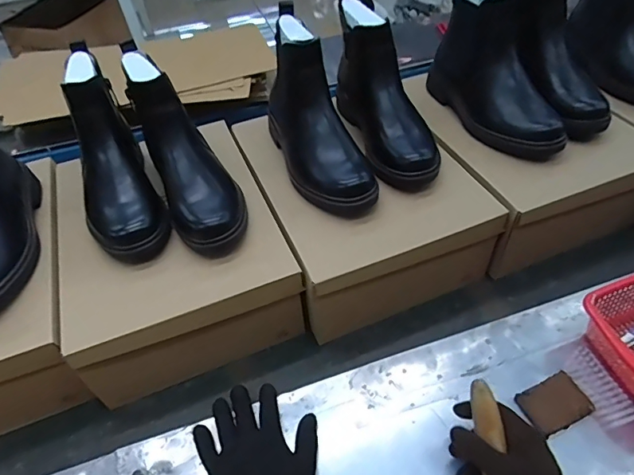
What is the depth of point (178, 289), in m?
0.56
